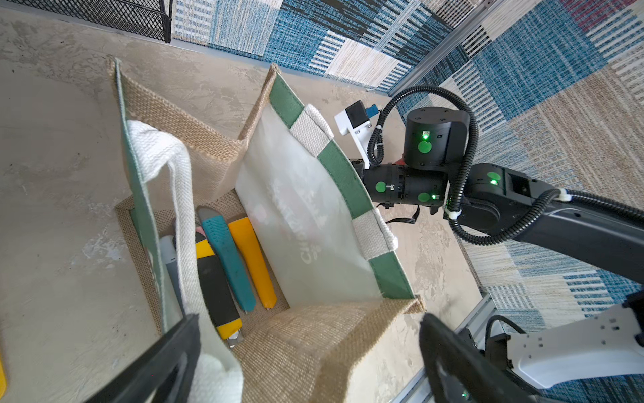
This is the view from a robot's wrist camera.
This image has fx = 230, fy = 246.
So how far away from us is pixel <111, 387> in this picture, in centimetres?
Around 6.1 cm.
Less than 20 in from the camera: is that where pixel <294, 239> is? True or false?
true
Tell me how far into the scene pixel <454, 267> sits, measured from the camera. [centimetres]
It's about 69.1 cm away.
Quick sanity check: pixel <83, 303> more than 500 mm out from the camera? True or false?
false
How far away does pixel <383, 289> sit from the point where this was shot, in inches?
Roughly 7.9 in from the viewpoint.
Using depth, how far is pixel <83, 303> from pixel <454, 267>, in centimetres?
About 82.8 cm.
